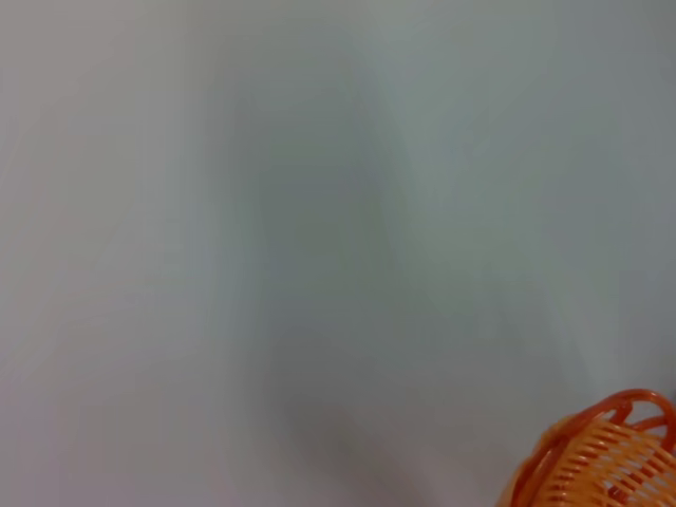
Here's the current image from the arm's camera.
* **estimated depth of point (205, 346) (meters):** 0.248
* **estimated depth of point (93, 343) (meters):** 0.229
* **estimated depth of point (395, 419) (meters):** 0.280
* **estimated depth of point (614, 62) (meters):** 0.460
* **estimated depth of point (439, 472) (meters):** 0.283
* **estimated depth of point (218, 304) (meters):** 0.256
